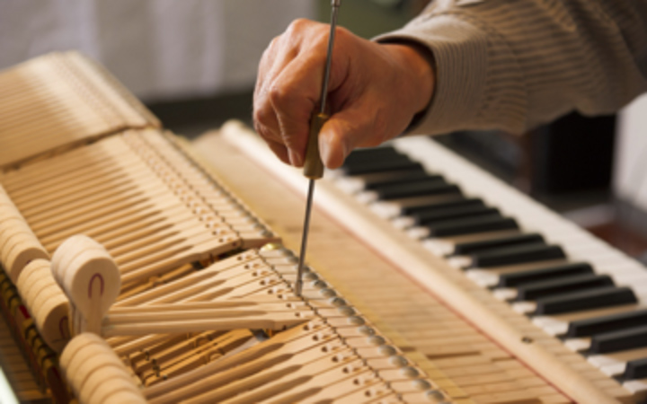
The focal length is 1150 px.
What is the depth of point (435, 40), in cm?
92.2
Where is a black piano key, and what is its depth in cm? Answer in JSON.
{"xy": [585, 301], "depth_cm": 98.5}
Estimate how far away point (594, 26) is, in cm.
98.9
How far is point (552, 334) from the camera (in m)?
0.948
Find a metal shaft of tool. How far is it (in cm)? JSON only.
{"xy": [305, 238], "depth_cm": 79.0}
